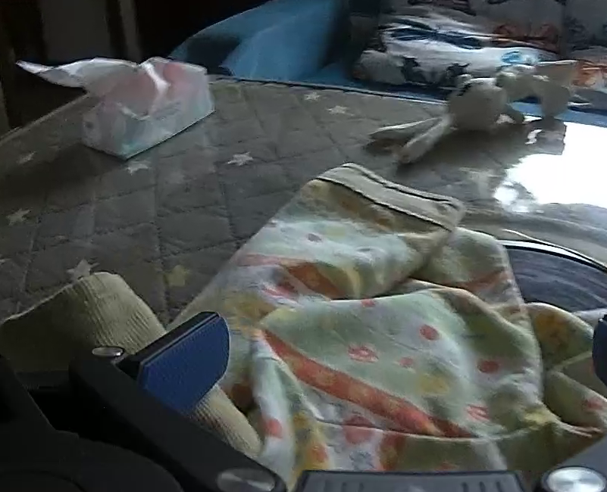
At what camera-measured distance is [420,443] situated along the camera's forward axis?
0.715ft

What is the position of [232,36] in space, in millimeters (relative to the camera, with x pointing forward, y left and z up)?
(1359, 196, 525)

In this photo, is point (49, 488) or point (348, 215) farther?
point (348, 215)

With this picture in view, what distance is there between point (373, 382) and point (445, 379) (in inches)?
1.32

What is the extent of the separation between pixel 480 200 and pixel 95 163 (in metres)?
0.36

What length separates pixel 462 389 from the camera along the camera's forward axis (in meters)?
0.24

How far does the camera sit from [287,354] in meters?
0.24

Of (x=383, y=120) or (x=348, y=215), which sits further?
(x=383, y=120)

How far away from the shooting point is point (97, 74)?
495 millimetres

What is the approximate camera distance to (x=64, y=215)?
44.6 centimetres

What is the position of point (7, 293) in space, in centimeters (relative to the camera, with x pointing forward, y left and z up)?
(36.6, 21.5, -3.9)

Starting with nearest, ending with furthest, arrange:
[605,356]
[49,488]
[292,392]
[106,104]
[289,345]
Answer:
[49,488] → [605,356] → [292,392] → [289,345] → [106,104]

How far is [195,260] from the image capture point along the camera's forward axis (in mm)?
381

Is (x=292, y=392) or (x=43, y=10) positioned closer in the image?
(x=292, y=392)

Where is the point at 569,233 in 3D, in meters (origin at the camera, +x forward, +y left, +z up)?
(0.358, -0.183, 0.006)

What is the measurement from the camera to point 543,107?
1.686 ft

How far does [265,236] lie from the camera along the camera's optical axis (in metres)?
0.34

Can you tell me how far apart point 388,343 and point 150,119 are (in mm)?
369

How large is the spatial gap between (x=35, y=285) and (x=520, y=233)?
34.6 cm

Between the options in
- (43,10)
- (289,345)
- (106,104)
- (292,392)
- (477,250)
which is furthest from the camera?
(43,10)

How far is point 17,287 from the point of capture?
1.217ft

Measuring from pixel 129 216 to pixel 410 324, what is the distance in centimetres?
26.4

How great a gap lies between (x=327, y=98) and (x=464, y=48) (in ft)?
3.45
